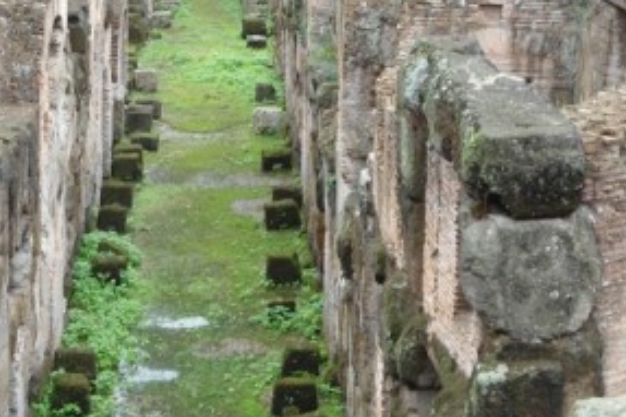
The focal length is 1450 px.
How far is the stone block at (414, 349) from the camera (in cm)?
734.8
